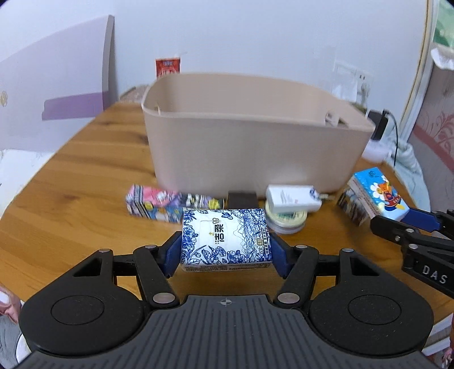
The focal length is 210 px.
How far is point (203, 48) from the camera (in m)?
0.59
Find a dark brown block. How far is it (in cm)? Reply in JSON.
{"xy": [241, 198], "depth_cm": 23.0}
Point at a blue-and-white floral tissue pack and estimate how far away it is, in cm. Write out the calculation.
Location: (224, 238)
Edges: (224, 209), (226, 270)
Size in pixels = √((226 − 224)² + (270 − 209)²) = 61 px
Real size ≈ 4.3 cm
Depth = focal length × real size ÷ size in pixels = 210 × 4.3 ÷ 61 = 14.8 cm
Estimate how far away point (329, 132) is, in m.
0.20
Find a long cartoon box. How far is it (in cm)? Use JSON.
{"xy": [167, 203], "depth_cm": 22.5}
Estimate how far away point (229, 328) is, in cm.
4.8
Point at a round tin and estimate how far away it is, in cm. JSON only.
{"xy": [287, 220], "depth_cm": 22.5}
